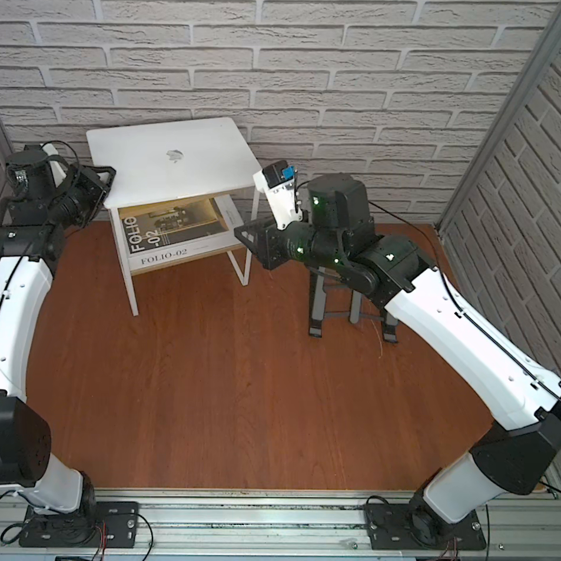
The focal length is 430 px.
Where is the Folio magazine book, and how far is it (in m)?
(185, 231), 0.939 m
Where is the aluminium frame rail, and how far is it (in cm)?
(119, 524), 75.1 cm
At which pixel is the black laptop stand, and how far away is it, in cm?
(319, 283), 102.1 cm
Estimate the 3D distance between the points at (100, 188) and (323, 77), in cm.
57.1
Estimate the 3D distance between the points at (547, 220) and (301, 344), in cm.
56.8
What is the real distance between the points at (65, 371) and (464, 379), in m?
0.779
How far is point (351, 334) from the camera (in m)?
1.004
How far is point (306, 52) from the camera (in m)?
0.893
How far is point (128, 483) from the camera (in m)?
0.803
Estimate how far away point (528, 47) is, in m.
0.880
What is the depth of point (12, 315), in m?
0.482
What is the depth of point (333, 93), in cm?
96.6
